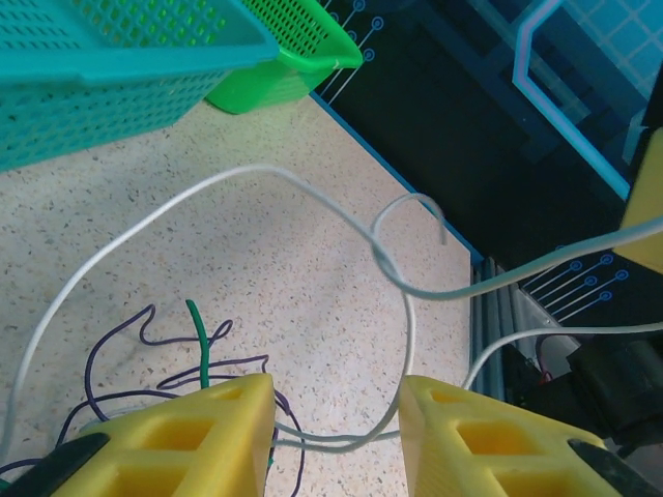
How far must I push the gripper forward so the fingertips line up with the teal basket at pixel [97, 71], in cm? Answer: Around 10.3 centimeters to go.
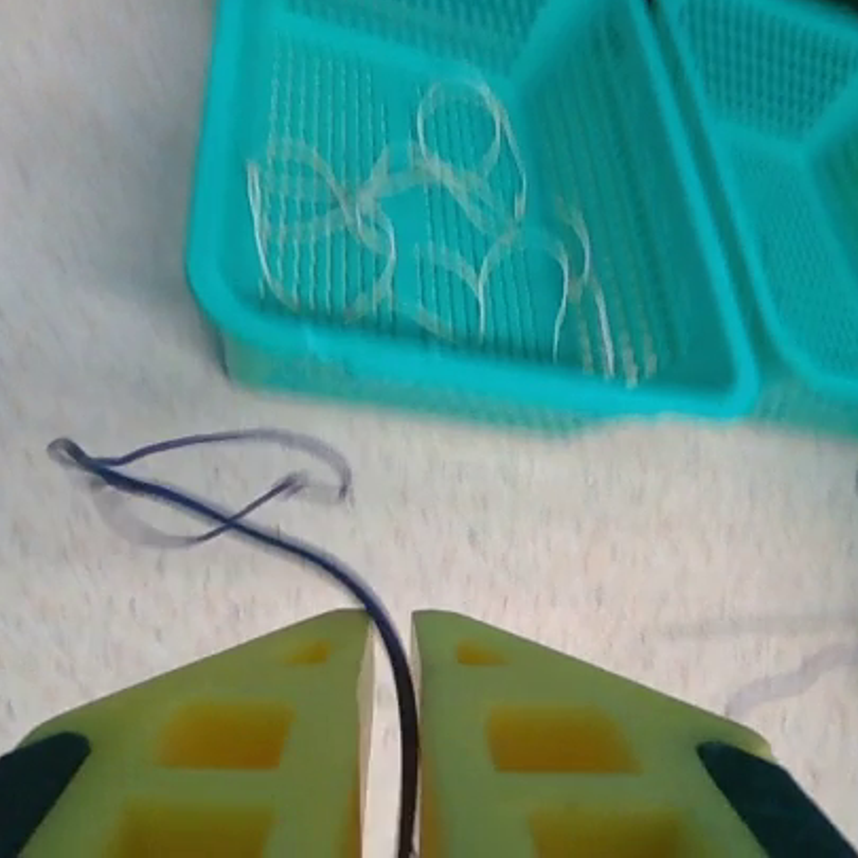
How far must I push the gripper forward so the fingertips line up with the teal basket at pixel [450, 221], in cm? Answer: Around 41.8 centimeters to go.
